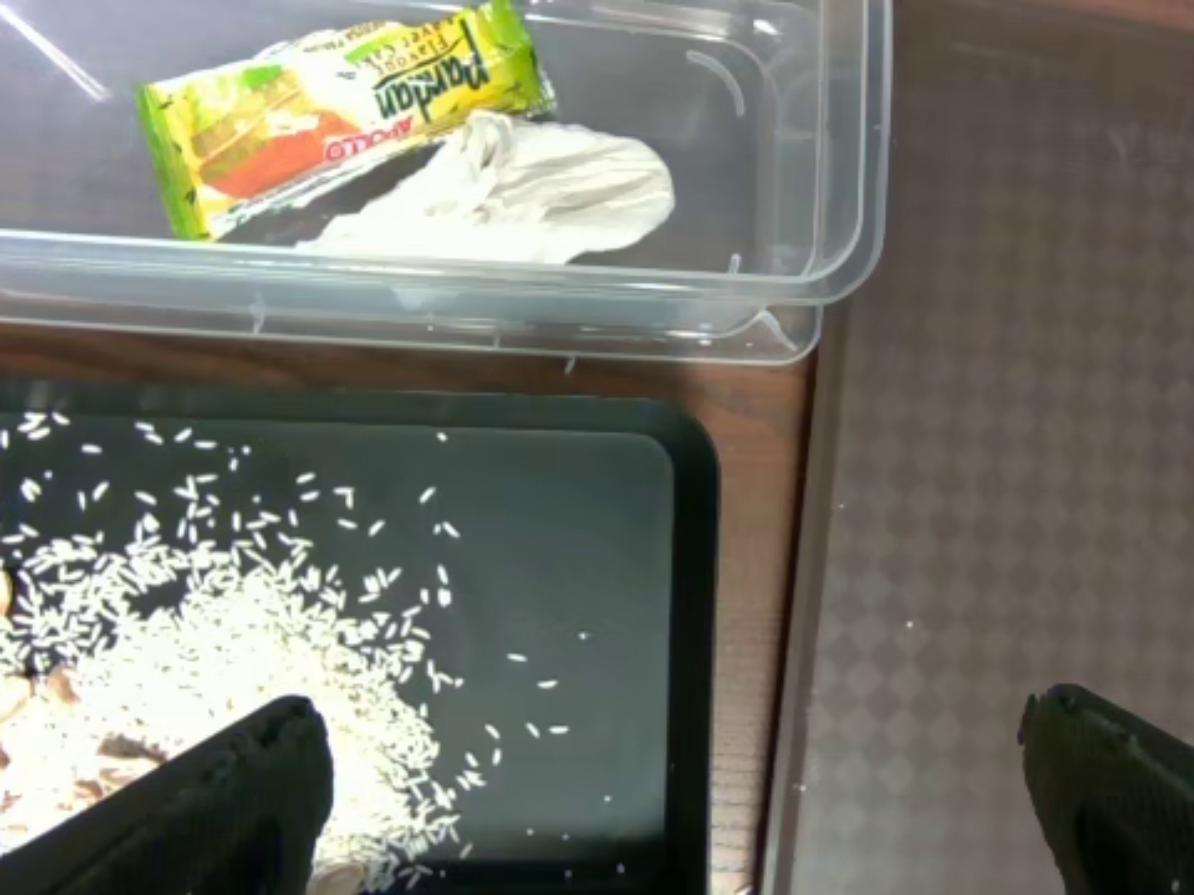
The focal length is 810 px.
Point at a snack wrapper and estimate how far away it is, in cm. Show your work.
Pixel: (274, 125)
Endpoints: (158, 168), (534, 54)
Span in pixels = √((534 - 158)² + (168 - 54)²) = 393 px
True span ≈ 13.2 cm
Distance = focal length · true span / span in pixels = 810 · 13.2 / 393 = 27.2 cm
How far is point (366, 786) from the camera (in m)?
0.285
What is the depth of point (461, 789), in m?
0.289
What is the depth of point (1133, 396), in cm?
32.7
